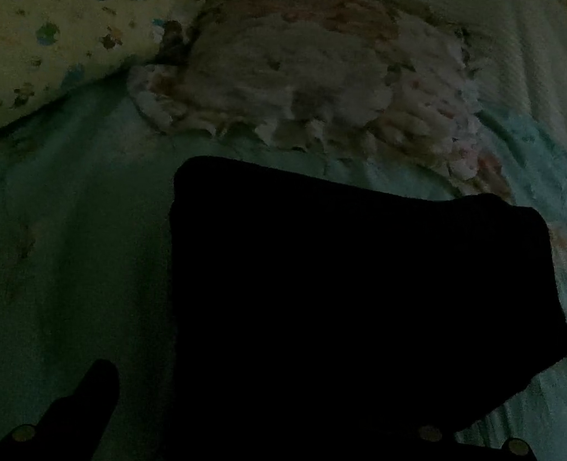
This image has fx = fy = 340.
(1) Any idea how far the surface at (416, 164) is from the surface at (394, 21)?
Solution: 195 millimeters
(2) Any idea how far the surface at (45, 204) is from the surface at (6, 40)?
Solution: 161 millimeters
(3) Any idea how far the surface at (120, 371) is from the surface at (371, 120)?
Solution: 340 millimeters
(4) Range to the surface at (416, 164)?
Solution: 368 millimeters
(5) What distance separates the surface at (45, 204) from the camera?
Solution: 209 millimeters
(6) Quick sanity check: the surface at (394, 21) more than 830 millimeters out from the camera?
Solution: No
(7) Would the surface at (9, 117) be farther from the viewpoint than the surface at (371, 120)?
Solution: No
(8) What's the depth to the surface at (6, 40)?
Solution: 183 millimeters
